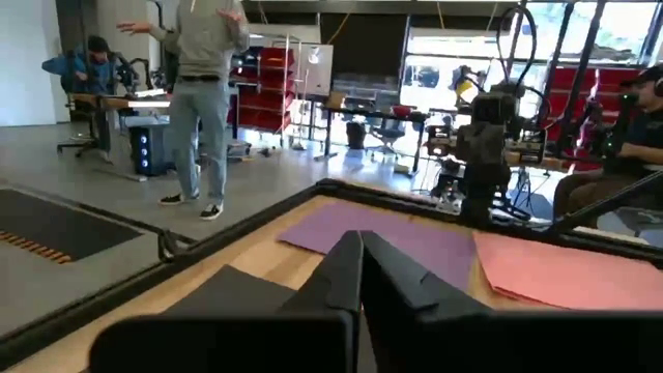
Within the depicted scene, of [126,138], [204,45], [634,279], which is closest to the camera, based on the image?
[634,279]

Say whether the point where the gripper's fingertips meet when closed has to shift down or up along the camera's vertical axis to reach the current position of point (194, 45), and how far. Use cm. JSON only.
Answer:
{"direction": "up", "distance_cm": 97.4}

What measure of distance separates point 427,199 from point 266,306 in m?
0.487

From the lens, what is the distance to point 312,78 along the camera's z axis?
4482 mm

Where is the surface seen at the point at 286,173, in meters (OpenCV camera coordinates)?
(-0.557, -0.187, 3.940)

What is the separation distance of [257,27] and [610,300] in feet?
16.397

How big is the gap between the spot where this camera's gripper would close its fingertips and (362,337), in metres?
0.270

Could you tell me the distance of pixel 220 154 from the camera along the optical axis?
99.79 inches

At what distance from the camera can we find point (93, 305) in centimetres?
34.6

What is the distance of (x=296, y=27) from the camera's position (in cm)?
447.0

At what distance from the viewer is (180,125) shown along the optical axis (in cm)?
243.8

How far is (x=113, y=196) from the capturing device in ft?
9.688

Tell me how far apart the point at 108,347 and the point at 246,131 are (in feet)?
17.112

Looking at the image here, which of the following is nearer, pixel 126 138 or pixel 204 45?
pixel 204 45

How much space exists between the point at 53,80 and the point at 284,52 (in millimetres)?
3429

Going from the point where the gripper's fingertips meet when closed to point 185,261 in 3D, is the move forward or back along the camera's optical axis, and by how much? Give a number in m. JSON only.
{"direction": "forward", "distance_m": 0.339}

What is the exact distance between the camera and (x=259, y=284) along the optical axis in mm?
421

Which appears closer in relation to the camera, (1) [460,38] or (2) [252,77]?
(1) [460,38]

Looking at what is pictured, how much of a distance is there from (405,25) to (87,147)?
438.6cm

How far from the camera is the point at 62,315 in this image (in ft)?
1.068

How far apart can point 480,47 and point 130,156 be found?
4239 mm

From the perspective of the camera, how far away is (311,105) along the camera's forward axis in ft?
15.140

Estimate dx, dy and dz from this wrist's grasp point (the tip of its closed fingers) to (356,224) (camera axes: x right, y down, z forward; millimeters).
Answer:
(32, 45, 512)

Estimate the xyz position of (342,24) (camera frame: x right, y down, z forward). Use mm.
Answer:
(108, -2127, 4302)

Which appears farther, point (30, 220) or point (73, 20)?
point (73, 20)

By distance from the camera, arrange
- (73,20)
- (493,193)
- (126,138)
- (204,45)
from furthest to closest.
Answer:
(73,20) > (126,138) > (204,45) > (493,193)

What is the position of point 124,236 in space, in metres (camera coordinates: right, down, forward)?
(-1.430, 0.323, 2.276)
